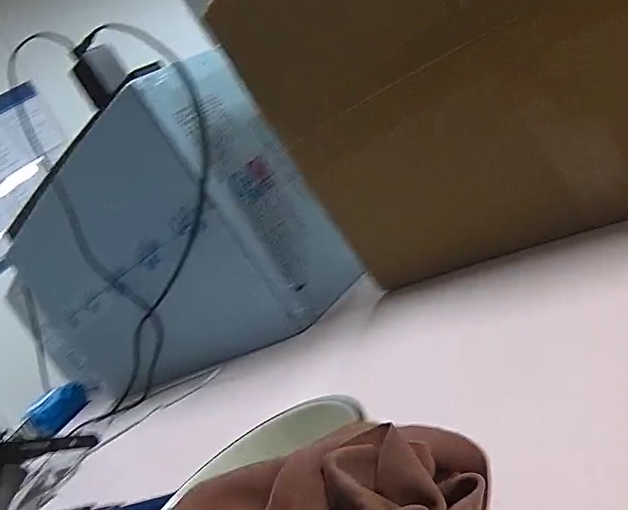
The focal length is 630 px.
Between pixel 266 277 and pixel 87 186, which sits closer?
pixel 266 277

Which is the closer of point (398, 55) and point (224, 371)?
point (398, 55)

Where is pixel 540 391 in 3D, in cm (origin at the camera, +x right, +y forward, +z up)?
(9.5, 24.7, -5.5)

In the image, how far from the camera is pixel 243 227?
1.789 ft

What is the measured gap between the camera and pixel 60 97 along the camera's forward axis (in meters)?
2.87

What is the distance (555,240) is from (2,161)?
2.72 m

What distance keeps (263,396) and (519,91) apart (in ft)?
0.92

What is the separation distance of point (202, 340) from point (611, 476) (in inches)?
20.19

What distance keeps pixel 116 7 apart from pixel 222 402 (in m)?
3.33

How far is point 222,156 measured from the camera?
21.69 inches

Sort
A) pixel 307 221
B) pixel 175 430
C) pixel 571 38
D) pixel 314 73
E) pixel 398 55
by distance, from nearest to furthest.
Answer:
1. pixel 571 38
2. pixel 398 55
3. pixel 314 73
4. pixel 175 430
5. pixel 307 221

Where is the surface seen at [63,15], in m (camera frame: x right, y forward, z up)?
(-1.331, 3.017, 1.339)

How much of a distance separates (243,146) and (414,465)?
1.548 ft

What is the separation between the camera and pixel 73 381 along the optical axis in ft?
3.50

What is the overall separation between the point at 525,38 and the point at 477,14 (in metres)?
0.03

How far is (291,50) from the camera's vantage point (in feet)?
1.45

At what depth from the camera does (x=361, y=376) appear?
37.9 cm

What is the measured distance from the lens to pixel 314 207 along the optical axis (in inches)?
23.60

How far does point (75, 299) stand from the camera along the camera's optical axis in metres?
0.77

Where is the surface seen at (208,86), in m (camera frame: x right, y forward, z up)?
(-0.097, 0.560, 0.157)

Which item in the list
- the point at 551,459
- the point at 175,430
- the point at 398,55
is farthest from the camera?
the point at 175,430

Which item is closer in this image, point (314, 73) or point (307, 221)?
point (314, 73)

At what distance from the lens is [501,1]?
1.090 ft
